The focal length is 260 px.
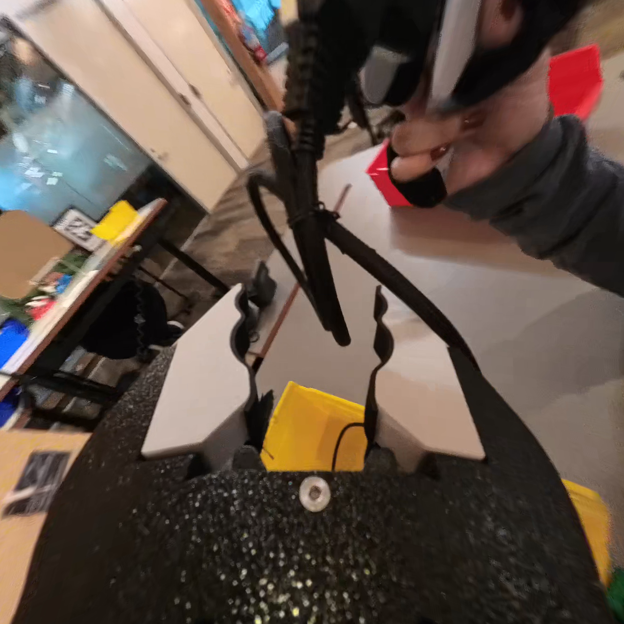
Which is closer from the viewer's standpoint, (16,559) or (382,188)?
(16,559)

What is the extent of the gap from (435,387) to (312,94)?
9.5 centimetres

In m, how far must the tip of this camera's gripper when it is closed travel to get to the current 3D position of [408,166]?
0.106

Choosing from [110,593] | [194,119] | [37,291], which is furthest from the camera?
[194,119]

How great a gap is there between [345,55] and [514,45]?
0.301ft

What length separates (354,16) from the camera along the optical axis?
78 millimetres

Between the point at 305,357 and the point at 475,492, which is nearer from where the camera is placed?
the point at 475,492

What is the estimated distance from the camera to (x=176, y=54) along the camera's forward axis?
352.8 centimetres

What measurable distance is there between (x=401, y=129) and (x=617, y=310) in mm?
321

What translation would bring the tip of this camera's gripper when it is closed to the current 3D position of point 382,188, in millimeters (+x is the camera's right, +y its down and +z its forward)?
(148, -243, 396)

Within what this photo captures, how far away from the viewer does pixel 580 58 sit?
1.260ft

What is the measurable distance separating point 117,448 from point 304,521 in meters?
0.046

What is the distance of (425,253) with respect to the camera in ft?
1.539

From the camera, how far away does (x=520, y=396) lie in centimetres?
29.1

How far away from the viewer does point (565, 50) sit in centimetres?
160.5

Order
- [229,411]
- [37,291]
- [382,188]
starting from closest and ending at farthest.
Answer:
[229,411], [382,188], [37,291]

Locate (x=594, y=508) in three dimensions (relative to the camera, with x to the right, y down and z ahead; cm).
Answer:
(18.9, 13.1, 17.5)

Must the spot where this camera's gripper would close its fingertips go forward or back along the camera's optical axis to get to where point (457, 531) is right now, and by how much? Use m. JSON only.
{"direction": "back", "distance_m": 0.107}

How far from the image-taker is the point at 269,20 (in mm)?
3927

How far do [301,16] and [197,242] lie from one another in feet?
13.198

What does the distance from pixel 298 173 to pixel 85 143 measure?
4.261 metres

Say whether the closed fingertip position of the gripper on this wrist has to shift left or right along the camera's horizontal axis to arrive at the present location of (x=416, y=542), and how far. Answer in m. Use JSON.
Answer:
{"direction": "right", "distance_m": 0.017}

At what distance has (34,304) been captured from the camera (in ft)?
5.163

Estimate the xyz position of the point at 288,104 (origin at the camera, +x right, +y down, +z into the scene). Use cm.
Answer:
(-0.7, -6.4, 8.2)

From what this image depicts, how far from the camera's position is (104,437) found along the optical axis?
6.3cm

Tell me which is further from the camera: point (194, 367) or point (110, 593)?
point (194, 367)

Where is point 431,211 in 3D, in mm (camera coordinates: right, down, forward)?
(235, -198, 515)
